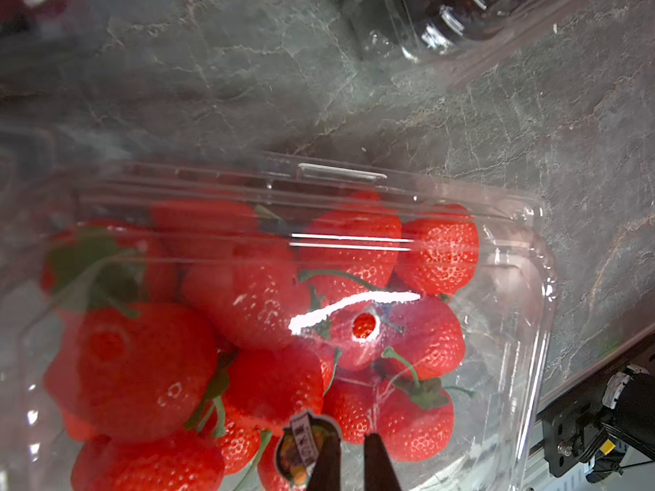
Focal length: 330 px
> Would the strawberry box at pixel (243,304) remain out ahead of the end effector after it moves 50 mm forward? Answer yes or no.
no
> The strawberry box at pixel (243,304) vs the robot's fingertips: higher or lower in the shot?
higher
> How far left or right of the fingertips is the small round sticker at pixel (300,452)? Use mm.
15 to the left
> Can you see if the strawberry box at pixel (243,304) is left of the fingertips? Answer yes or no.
yes
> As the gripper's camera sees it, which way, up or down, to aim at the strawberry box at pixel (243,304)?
up
